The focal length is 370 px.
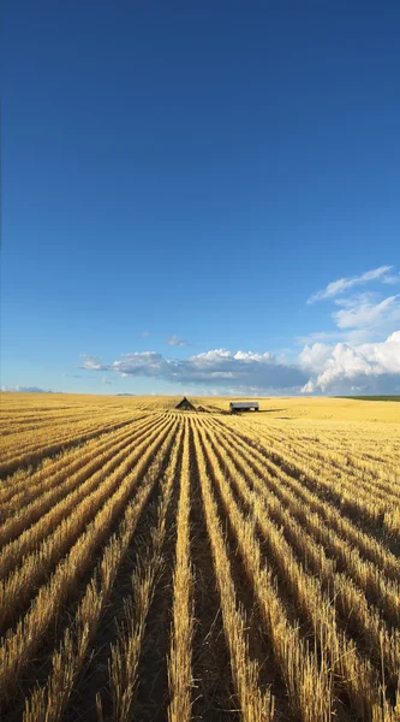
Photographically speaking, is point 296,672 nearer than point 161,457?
Yes

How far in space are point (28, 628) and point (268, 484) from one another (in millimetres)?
8551

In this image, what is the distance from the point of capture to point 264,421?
140ft

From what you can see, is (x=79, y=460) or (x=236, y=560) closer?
(x=236, y=560)

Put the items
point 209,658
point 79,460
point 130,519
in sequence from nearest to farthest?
point 209,658 → point 130,519 → point 79,460

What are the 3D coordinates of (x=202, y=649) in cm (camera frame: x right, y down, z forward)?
(3, 329, 423)

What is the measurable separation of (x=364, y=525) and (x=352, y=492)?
2.39 meters

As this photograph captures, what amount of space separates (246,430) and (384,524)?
22781 mm

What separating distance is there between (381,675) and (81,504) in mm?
6511

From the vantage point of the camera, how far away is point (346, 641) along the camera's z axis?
167 inches

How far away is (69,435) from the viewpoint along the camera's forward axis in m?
22.1

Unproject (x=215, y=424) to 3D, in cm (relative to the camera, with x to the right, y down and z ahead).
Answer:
(166, 670, 3925)

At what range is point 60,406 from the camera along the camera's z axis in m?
57.6

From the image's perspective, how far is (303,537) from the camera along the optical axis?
701cm

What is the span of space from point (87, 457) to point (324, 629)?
1192 centimetres

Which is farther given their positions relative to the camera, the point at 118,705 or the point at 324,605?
the point at 324,605

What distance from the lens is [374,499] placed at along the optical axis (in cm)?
992

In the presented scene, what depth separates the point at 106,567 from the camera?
5.64 m

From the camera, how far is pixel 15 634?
13.4 feet

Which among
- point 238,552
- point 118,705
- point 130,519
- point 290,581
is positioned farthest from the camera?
point 130,519

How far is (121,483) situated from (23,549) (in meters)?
4.86

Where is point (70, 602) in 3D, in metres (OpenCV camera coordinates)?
(-1.79, 3.32, 5.09)

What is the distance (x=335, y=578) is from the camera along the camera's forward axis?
17.8 feet
